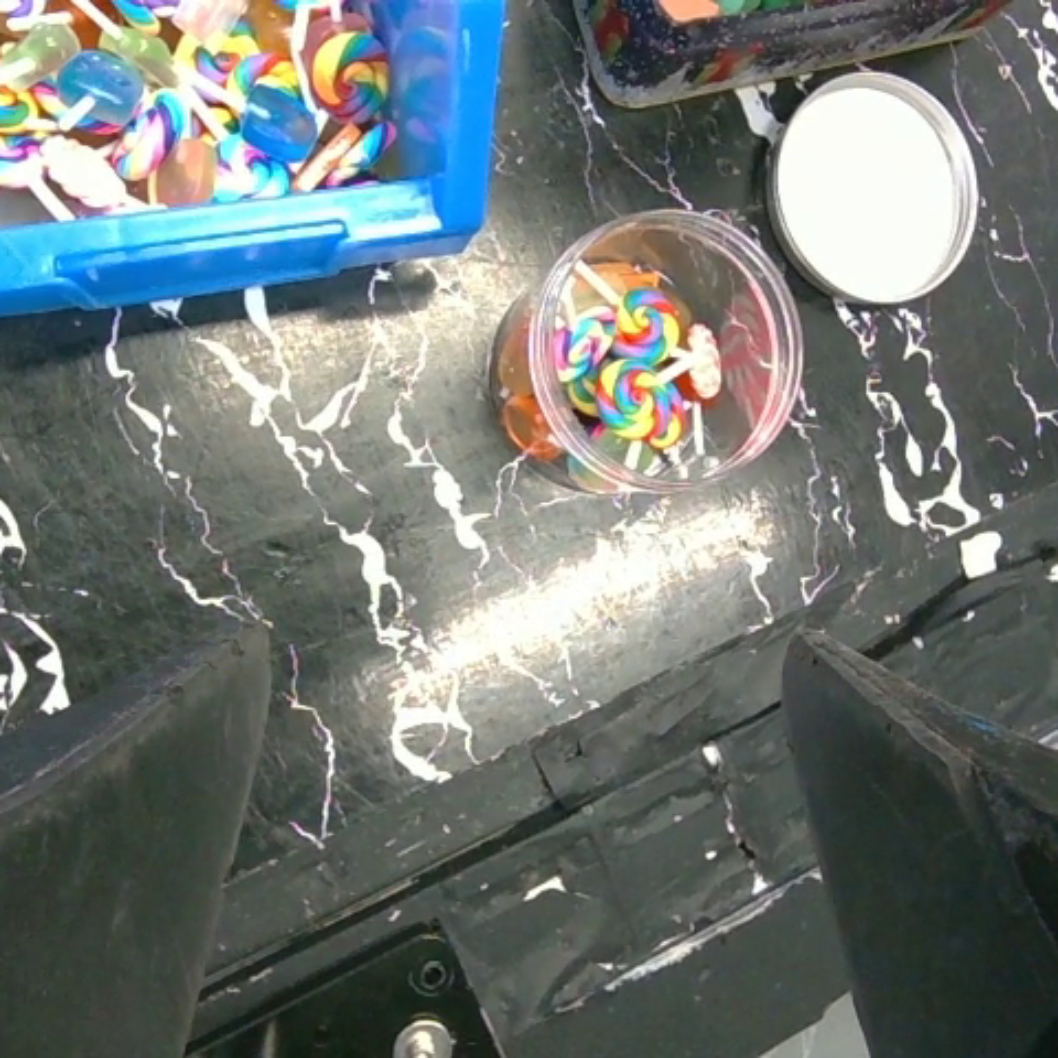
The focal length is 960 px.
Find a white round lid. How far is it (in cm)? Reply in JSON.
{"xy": [873, 166], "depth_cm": 35.9}
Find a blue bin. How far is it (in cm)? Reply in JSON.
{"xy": [102, 258], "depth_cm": 24.2}
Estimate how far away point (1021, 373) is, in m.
0.382
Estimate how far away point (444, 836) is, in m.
0.331
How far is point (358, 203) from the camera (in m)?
0.257
